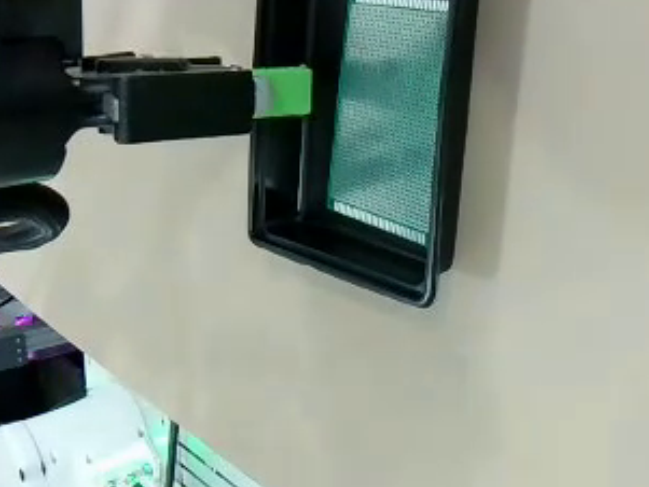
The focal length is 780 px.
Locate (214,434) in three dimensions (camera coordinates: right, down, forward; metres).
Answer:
(-0.085, 0.143, 0.568)

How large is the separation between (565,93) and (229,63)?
24.5 centimetres

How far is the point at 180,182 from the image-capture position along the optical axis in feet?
1.809

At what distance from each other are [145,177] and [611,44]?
0.394 metres

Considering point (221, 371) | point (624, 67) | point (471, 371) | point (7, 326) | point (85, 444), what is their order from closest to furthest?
point (624, 67)
point (471, 371)
point (221, 371)
point (85, 444)
point (7, 326)

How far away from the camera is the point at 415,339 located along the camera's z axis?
39.6 centimetres

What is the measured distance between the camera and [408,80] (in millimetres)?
375

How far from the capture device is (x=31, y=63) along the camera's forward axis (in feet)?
0.986

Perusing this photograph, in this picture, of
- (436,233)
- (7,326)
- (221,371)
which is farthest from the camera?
(7,326)

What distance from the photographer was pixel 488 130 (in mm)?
344

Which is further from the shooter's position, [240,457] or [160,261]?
[160,261]

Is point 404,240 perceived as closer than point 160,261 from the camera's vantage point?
Yes

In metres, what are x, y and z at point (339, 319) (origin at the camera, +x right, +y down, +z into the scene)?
(0.008, 0.044, 0.439)

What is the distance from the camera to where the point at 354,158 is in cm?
41.2

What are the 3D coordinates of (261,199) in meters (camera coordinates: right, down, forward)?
(-0.035, -0.025, 0.434)

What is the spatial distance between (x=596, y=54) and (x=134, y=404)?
816 mm

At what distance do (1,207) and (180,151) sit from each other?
0.716 ft

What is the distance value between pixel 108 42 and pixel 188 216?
0.596 ft

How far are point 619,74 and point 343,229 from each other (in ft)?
0.595

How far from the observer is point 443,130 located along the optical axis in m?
0.328

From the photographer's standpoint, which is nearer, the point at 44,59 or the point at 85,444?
the point at 44,59

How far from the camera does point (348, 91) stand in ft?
1.339

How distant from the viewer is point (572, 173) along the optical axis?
1.030 feet
